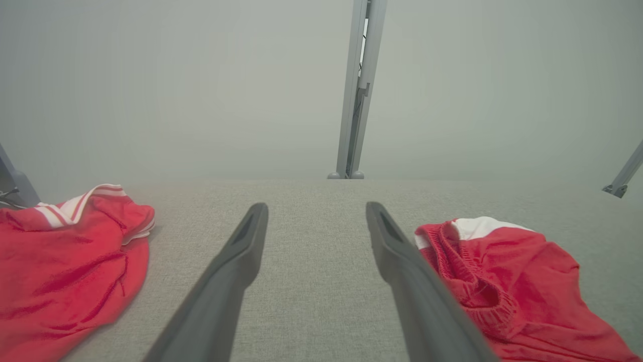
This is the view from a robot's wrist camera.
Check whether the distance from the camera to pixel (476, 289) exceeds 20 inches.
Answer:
No.
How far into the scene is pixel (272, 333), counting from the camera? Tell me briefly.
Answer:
Roughly 8 inches from the viewpoint.
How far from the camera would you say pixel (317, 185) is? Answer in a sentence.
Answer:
It's 17 inches away.
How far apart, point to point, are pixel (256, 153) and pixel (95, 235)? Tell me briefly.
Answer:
About 19 inches apart.
